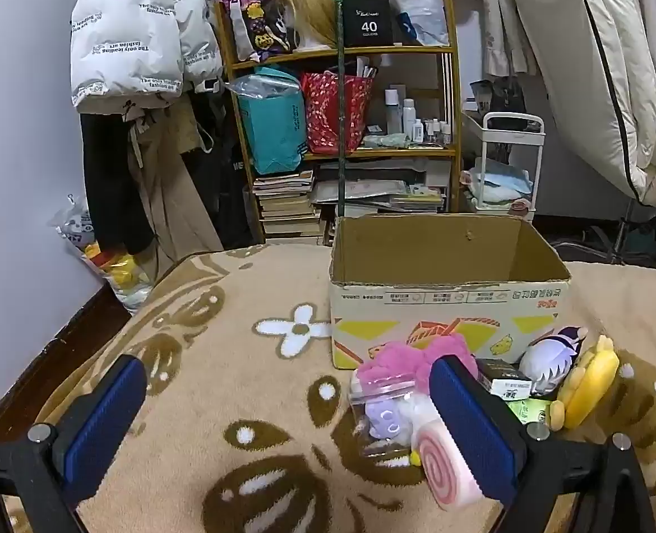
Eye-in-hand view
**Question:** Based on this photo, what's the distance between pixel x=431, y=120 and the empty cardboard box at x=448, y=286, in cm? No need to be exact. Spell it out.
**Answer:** Ninety-seven centimetres

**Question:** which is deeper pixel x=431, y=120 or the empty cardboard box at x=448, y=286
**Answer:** Pixel x=431, y=120

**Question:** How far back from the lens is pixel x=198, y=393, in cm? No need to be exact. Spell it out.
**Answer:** Thirty-four centimetres

